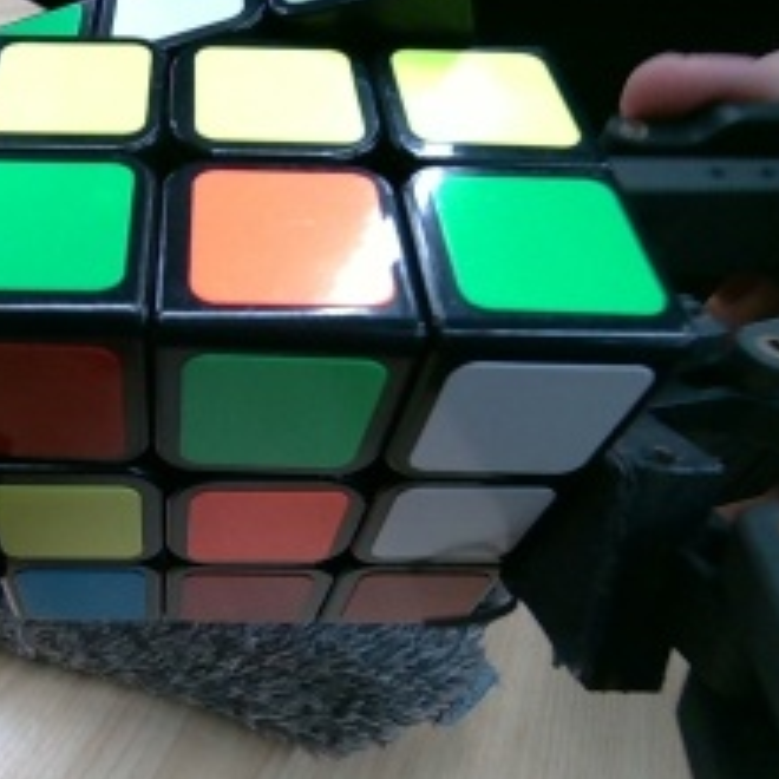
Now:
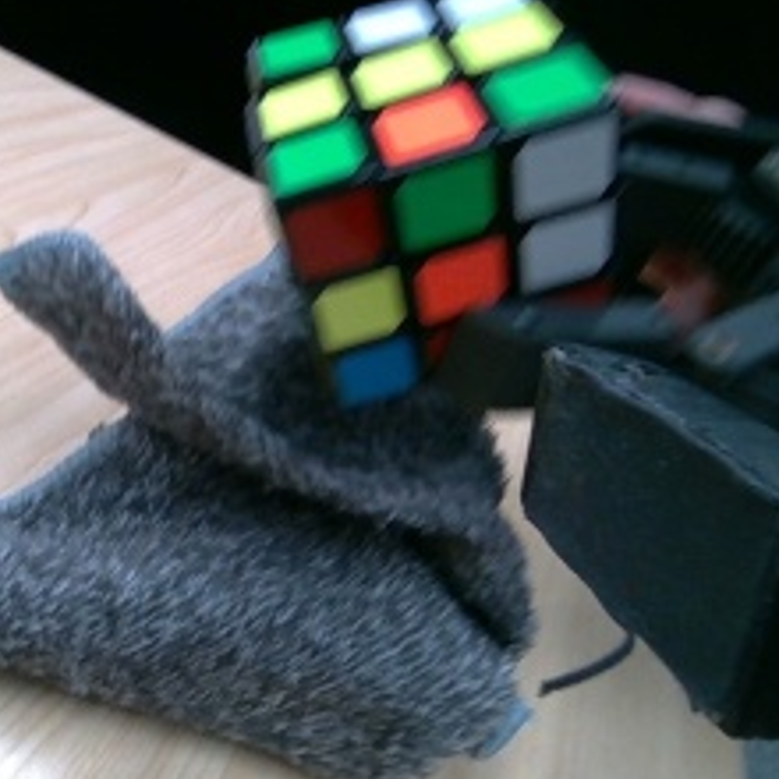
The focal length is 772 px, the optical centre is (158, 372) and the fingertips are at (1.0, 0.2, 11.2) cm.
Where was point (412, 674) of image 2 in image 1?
[373, 642]
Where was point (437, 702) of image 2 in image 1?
[399, 671]
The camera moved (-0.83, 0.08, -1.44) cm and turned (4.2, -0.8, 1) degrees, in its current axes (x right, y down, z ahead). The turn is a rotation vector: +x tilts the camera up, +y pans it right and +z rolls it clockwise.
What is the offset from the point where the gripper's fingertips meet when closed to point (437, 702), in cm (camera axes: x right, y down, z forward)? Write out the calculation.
In image 1: (399, 671)
Lens distortion: small
With the camera's turn undone = (399, 671) rotated by (-4.2, 0.8, -1) degrees = (425, 735)
Shift in y = 735 - 702 = 33 px
Pixels from centre = 735 - 372 = 363 px
Depth = (focal length * move down - pixels from centre * move ahead) / shift = (772 * 0.08 - 363 * (-1.44)) / 33 = (61.76 - (-522.72)) / 33 = 584.48 / 33 = 17.7 cm
Right of the camera = (x - centre x) * depth / focal length = (437 - 158) * 17.7 / 772 = 6.4 cm
Down from the camera = (y - centre y) * depth / focal length = (702 - 372) * 17.7 / 772 = 7.6 cm
From the fingertips = (right, down, depth) - fingertips = (6.4, 7.6, 17.7) - (1.0, 0.2, 11.2) = (5.4, 7.4, 6.5) cm
Would closing now pinch that exact spot? no
